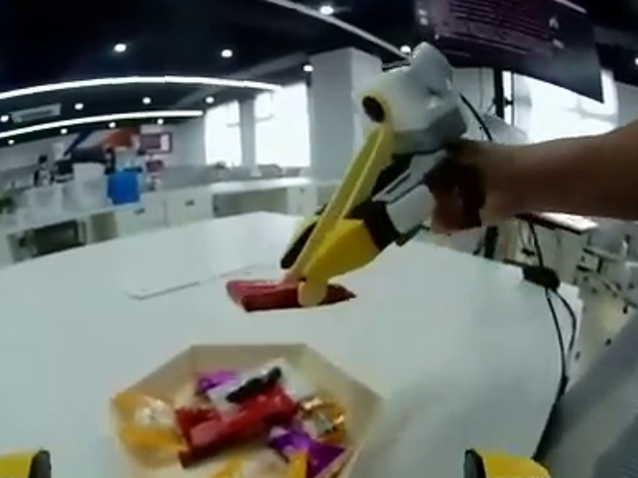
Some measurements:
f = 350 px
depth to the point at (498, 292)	0.60 m.
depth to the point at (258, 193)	3.28 m.
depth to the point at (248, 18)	3.55 m.
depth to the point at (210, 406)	0.26 m.
